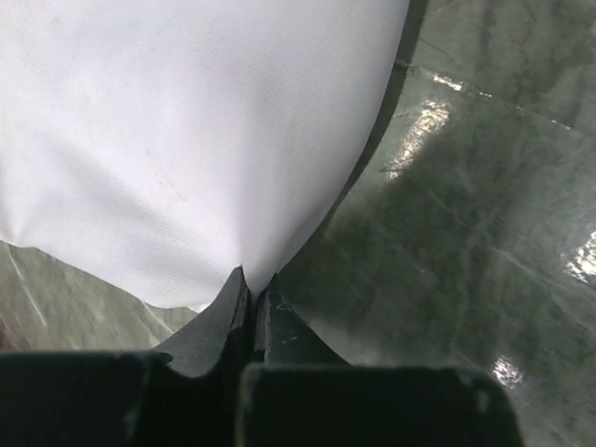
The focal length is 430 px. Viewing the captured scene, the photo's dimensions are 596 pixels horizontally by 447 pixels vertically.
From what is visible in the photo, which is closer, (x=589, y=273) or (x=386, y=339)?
(x=589, y=273)

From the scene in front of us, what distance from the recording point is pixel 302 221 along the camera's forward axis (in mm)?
135

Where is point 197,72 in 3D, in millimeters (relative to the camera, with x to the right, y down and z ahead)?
(-32, -49, 137)

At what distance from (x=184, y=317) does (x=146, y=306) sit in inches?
0.89

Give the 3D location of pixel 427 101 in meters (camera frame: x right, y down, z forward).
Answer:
(0.034, -0.032, 0.115)

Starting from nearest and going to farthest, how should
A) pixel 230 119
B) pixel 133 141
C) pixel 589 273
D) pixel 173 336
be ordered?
pixel 173 336 < pixel 589 273 < pixel 230 119 < pixel 133 141

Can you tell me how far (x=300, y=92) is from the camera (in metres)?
0.124

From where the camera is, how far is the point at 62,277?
0.703 ft

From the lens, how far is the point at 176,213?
0.156 m

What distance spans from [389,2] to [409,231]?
0.061 metres

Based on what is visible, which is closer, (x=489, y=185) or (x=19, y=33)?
(x=489, y=185)

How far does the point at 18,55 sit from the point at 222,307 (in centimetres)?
15.2

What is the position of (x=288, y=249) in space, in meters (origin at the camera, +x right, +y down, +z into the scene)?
(-0.003, 0.008, 0.137)

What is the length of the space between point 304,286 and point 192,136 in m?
0.064

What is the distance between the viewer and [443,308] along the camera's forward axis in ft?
0.420

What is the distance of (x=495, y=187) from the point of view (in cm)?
11.3

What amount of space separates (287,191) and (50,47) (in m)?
0.117

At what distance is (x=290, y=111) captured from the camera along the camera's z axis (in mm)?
126

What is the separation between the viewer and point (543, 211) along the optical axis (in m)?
0.110

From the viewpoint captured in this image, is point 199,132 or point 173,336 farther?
point 199,132

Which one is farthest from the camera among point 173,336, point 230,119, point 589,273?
point 230,119

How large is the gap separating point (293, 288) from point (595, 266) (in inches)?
3.43

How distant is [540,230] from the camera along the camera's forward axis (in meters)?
0.111
